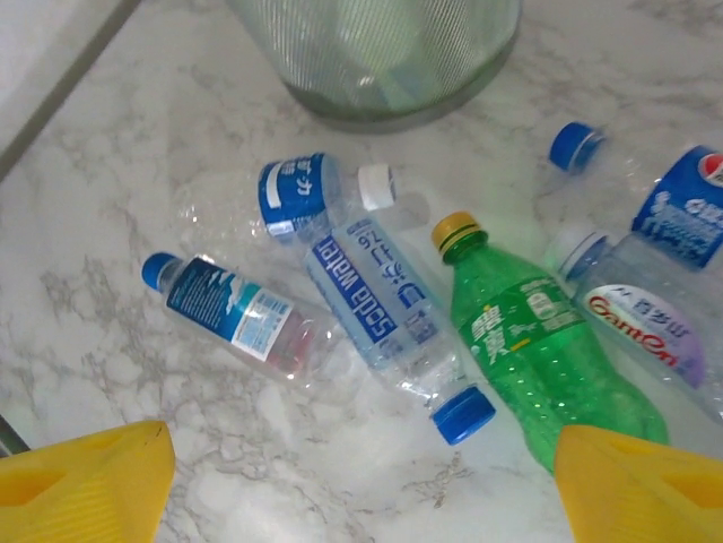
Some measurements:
Operator: If sunlight bounced off a mirror at the plastic bottles located at <373, 299> and landed on the red-lettered bottle located at <644, 322>, which way in the frame would the reflected light travel, right or left?
Robot: right
Operator: If this photo were mirrored left to right, would the blue-labelled bottle located at <684, 221> end up on the right half?
Robot: no
Operator: Gust hitting the red-lettered bottle located at <644, 322> on its outward-facing side: would it move left or right in the photo?
Robot: left
Operator: Someone directly in front of the camera, looking back at it, wants to face the blue-labelled bottle located at <684, 221>. Should they turn right or left?
Robot: left
Operator: Is 'go left' good advice for getting the gripper to the green bottle located at <531, 341>, judging by the camera view?
Robot: no
Operator: Which would be the incorrect pick if the instruction was 'take the one on the left in this view', the plastic bottles located at <373, 299> or the green bottle located at <531, 341>?
Robot: the green bottle
